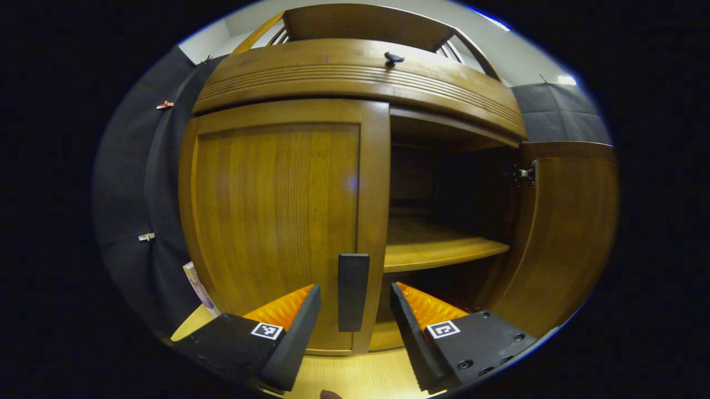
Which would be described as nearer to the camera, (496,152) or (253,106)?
(253,106)

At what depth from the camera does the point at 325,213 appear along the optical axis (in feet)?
0.603

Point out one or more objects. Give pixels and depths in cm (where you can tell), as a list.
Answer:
- inner shelf [438,249]: 25.7 cm
- black knob [394,57]
- wooden shoe cabinet [277,210]: 17.7 cm
- black vertical handle [353,271]: 16.6 cm

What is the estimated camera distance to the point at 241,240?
0.578ft

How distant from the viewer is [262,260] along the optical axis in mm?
183

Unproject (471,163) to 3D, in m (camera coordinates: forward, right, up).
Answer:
(0.378, 0.305, 0.115)

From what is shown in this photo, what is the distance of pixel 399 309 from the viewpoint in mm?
103

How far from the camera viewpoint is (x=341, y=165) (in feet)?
0.586

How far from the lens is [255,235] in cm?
17.8

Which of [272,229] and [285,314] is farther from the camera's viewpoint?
[272,229]

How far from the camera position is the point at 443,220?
482 mm

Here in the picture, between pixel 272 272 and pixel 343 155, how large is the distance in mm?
178

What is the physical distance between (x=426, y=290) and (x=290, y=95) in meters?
0.606

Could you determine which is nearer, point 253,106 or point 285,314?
point 285,314

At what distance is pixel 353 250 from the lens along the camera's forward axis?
0.636ft

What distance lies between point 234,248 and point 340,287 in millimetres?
138

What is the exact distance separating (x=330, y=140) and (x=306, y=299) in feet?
0.548

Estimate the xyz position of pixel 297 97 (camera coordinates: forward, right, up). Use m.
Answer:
(0.164, -0.066, 0.137)
